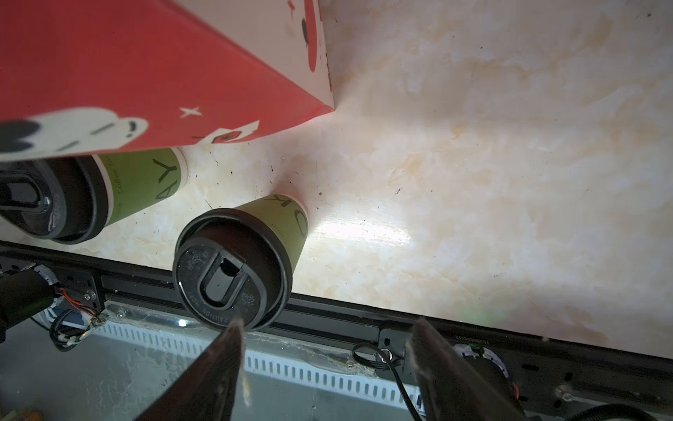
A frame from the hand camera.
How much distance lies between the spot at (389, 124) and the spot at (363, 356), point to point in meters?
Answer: That's roughly 0.261 meters.
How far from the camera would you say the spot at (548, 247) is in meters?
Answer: 0.226 meters or so.
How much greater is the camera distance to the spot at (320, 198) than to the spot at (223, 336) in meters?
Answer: Depth difference is 0.174 meters.
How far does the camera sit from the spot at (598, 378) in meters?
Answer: About 0.242 meters from the camera.
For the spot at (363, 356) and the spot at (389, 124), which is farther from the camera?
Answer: I'd go with the spot at (363, 356).
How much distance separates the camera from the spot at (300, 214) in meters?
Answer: The spot at (300, 214) sits about 0.240 meters away.
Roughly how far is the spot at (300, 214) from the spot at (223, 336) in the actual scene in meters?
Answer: Close to 0.159 meters.
